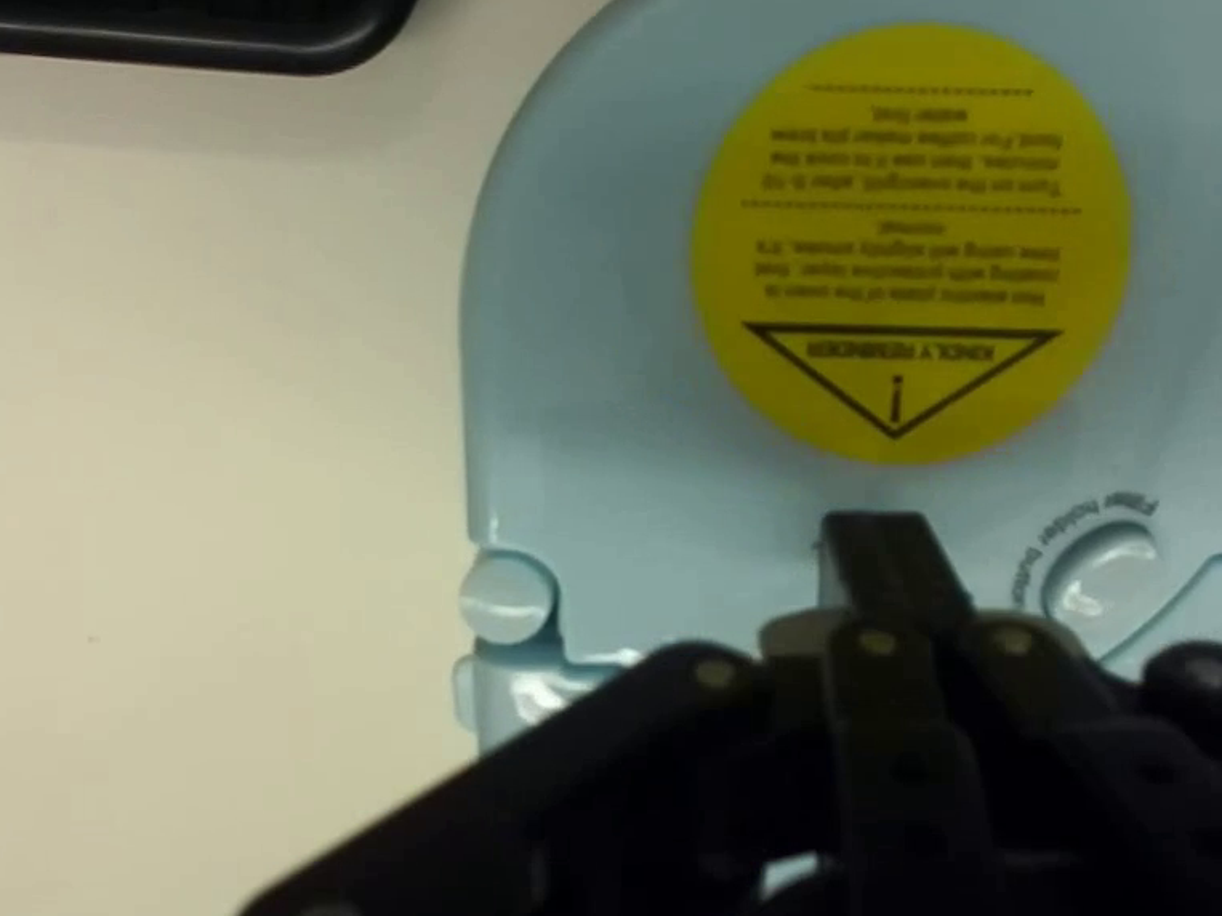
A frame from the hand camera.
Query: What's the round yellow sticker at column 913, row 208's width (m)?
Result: That'd be about 0.064 metres.
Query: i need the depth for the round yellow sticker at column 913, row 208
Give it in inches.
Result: Around 6.8 inches.
